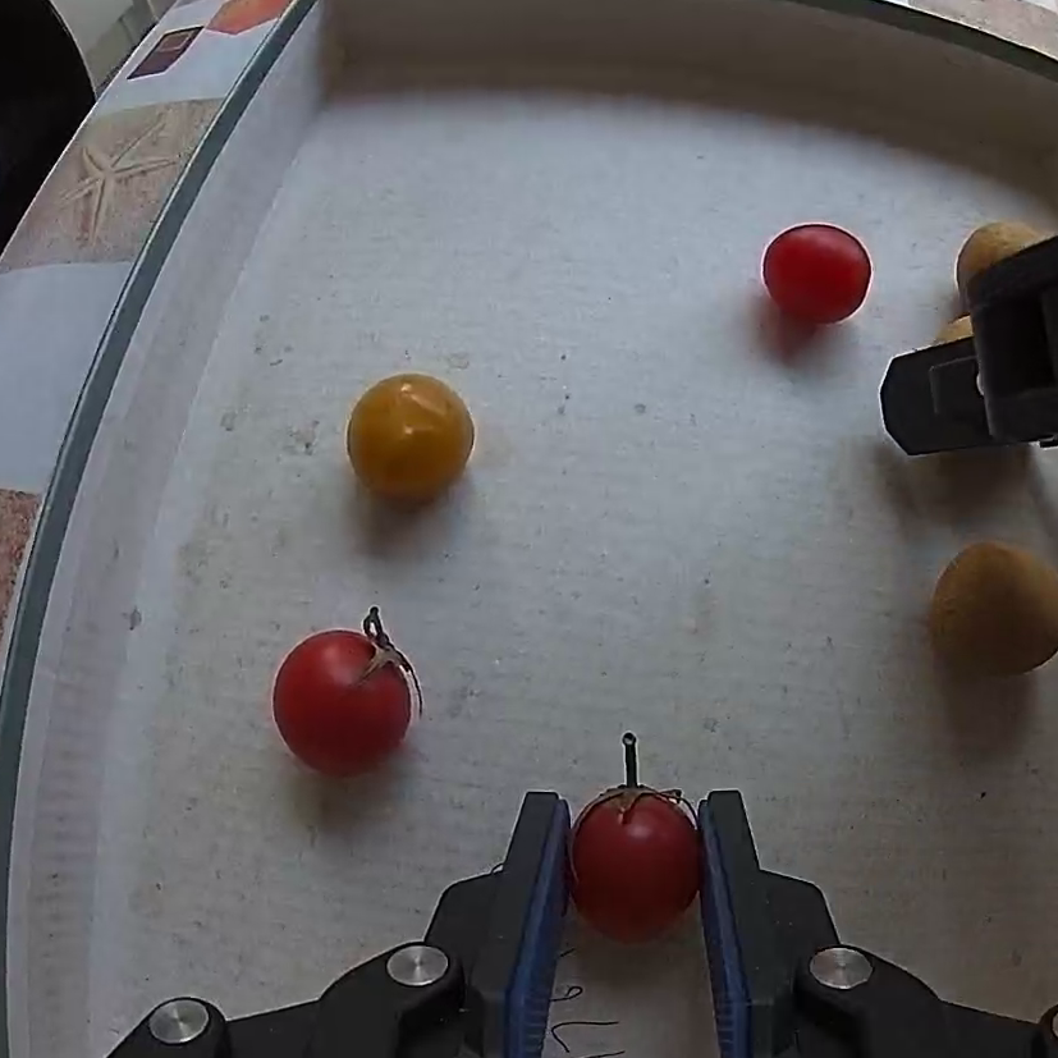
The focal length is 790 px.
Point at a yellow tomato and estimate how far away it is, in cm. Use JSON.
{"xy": [413, 429], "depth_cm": 12.4}
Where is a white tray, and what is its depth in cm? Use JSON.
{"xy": [513, 174], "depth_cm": 16.0}
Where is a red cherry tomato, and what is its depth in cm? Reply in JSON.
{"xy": [343, 688], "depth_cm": 11.2}
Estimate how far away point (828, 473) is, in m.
0.15
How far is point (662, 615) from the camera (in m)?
0.14
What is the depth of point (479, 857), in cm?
12.6
